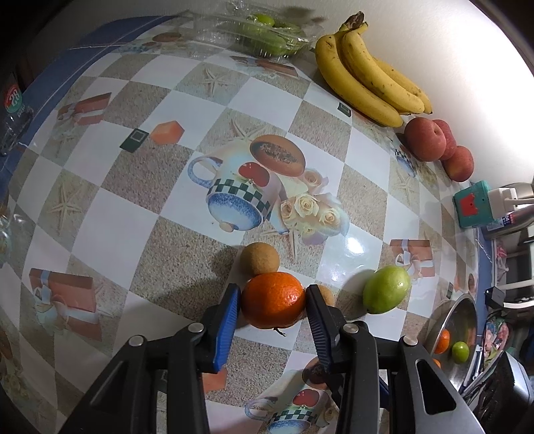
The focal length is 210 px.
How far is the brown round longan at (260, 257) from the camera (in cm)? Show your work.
Real size ≈ 2.7 cm
Edge pixels: (240, 262), (278, 254)
Size in the image = sqrt((278 - 240)^2 + (262 - 254)^2) = 39 px
Depth = focal length * real size / size in the image = 210 * 2.7 / 39 = 14.5 cm
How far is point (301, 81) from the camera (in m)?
0.212
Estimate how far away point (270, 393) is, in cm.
13.2
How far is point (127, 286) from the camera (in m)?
0.121
